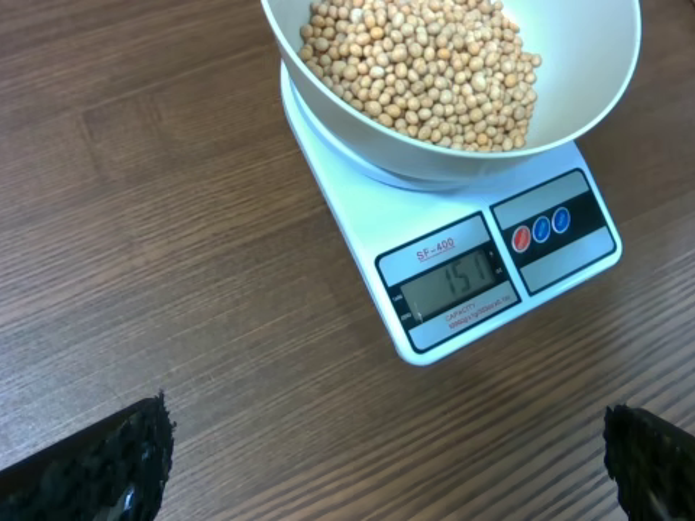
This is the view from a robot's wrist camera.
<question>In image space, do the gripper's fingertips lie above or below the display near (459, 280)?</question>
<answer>The gripper's fingertips appear below the display near (459, 280) in the picture.</answer>
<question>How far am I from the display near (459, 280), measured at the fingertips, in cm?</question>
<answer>About 16.1 cm from the display near (459, 280).</answer>
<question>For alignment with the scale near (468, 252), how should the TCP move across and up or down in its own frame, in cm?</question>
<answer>You'd move 3.7 cm to the right and 3.5 cm down.</answer>
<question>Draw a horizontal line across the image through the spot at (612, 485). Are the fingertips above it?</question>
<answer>Yes.</answer>
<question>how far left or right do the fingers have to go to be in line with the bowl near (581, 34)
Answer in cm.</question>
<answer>About 9.2 cm to the right.</answer>
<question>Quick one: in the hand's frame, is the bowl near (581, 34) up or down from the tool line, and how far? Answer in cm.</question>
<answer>The gripper's vertical error to the bowl near (581, 34), expressed in its own frame, is 7.2 cm up.</answer>
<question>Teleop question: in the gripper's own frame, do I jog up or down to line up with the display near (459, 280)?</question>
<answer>It's down.</answer>
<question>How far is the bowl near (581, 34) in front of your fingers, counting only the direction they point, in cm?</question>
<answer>19.2 cm ahead.</answer>
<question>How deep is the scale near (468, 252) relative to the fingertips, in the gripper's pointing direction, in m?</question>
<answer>Approximately 0.160 m.</answer>
